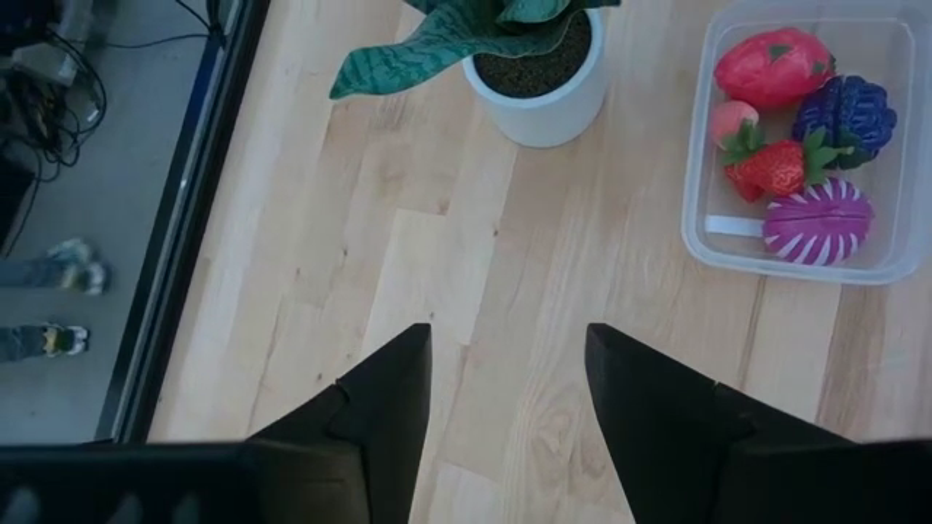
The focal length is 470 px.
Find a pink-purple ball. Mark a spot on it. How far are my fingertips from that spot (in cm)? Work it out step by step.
Where the fingertips would meet: at (513, 348), depth ≈ 11.0 cm
Pink-purple ball: at (816, 224), depth ≈ 27.7 cm
Ahead = object depth − fingertip depth = 27.7 − 11.0 = 16.7 cm
Right of the fingertips ≈ 19.5 cm
Down from the fingertips ≈ -4.4 cm
Distance = √(ahead² + right² + down²) = √(16.7² + 19.5² + (-4.4)²) = 26.0 cm
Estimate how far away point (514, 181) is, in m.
0.382
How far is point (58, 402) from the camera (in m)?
1.719
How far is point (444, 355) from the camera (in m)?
0.380
